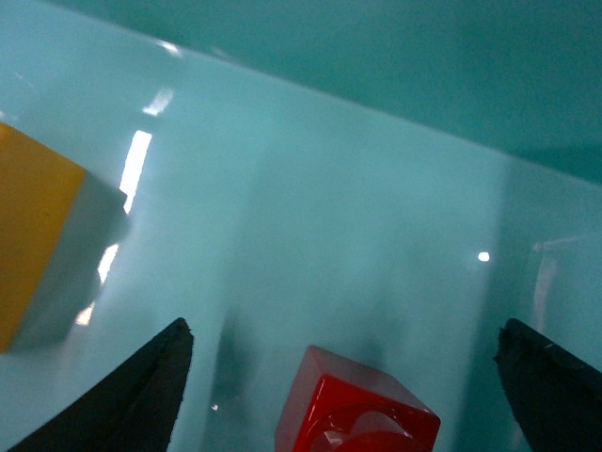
Measured in 3D, the distance from the spot at pixel x=110, y=313 to the spot at pixel x=241, y=92 is 8.6 centimeters.
In camera coordinates, the spot at pixel x=582, y=363 has a depth of 7.9 centimeters.
For the spot at pixel x=40, y=215 versus the spot at pixel x=200, y=75, closer to the camera is the spot at pixel x=40, y=215.
Relative to the camera, the spot at pixel x=104, y=355 sits at a depth of 12.0 centimeters.
